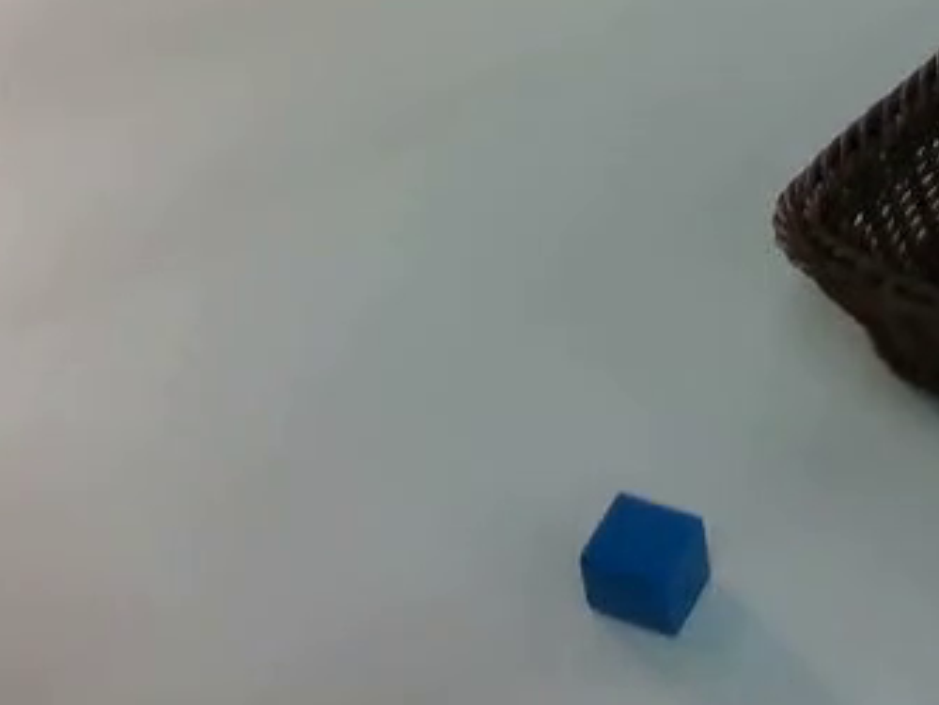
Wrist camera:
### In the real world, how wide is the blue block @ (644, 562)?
3.8cm

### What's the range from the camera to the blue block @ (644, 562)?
50.8cm

